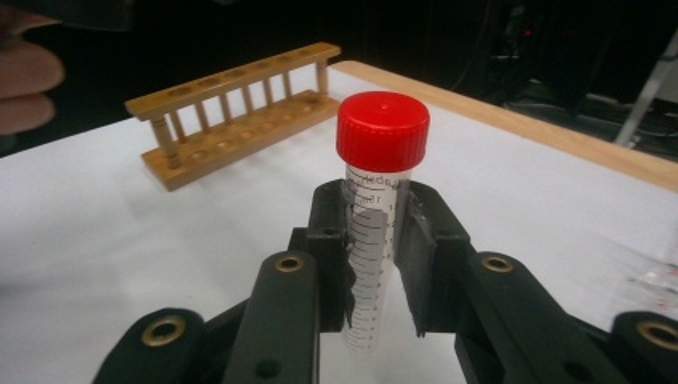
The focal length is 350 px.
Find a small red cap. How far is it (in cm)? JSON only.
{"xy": [382, 132], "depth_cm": 6.2}
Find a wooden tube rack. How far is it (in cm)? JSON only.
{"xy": [189, 156], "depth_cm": 36.9}
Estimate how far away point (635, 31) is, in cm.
158.5
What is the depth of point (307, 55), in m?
0.41
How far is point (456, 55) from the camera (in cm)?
147.1
